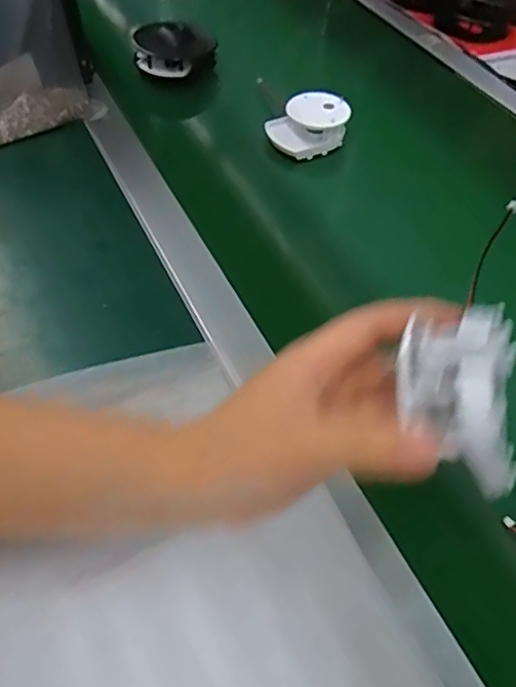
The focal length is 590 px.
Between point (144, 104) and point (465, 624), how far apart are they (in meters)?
0.651

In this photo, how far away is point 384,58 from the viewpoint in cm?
107.3

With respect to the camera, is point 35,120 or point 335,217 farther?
point 335,217

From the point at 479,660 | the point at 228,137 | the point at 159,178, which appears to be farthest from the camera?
the point at 228,137

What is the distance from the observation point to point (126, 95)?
2.315ft

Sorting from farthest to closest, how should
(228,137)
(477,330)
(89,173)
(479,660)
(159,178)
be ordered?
(228,137), (159,178), (89,173), (479,660), (477,330)

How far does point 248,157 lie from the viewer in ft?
4.109

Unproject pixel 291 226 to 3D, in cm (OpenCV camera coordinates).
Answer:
(7.6, -26.4, 132.9)

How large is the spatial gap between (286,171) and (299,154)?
0.675 m

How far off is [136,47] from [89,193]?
0.212m

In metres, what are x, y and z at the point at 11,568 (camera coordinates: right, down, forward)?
(-0.127, 0.117, 0.298)

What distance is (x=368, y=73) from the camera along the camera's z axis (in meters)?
1.101

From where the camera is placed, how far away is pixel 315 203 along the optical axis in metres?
1.287

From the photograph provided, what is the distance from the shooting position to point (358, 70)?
1106 millimetres

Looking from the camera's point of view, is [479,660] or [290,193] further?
[290,193]

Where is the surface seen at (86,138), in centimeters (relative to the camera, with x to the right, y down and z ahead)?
(-17.0, -20.3, 58.2)

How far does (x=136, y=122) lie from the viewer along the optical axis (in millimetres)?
743

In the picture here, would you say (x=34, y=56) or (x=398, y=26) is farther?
(x=398, y=26)

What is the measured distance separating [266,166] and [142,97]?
0.555m

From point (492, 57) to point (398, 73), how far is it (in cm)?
36.0

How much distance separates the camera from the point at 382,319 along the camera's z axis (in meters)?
0.265

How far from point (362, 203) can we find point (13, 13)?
833mm

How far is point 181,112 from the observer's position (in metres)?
0.744
